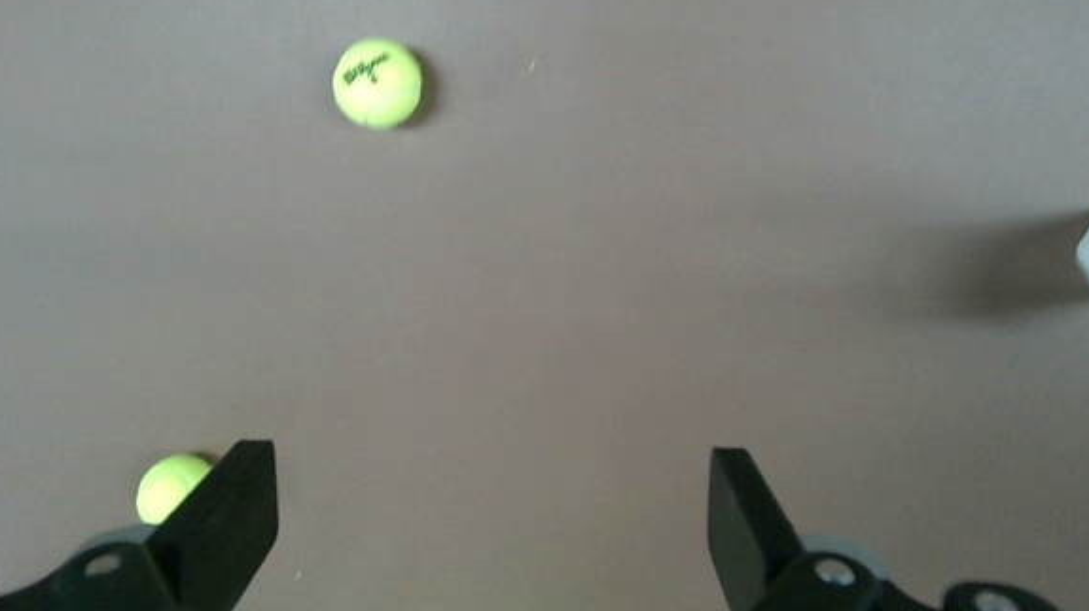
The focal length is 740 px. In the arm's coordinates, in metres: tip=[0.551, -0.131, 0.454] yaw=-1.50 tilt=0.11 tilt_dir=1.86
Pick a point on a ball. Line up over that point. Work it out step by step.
Ball: at (375, 80)
Where the gripper would land: (588, 222)
Error right in the image ≈ -0.157 m
Error up in the image ≈ 0.119 m
Image right, in the arm's axes = (cos(yaw), sin(yaw)) = (cos(-1.50), sin(-1.50)) = (0.071, -0.997)
Image up, in the arm's axes = (-sin(yaw), cos(yaw)) = (0.997, 0.071)
Move = error right * image right + error up * image up = -0.157 * (0.071, -0.997) + 0.119 * (0.997, 0.071) = (0.107, 0.165) m
New position = tip + move = (0.551, -0.131) + (0.107, 0.165) = (0.658, 0.034) m
Length of the move = sqrt(0.107^2 + 0.165^2) = 0.197 m
Already lined up (within 0.02 m)? 0.197 >= 0.02, so no
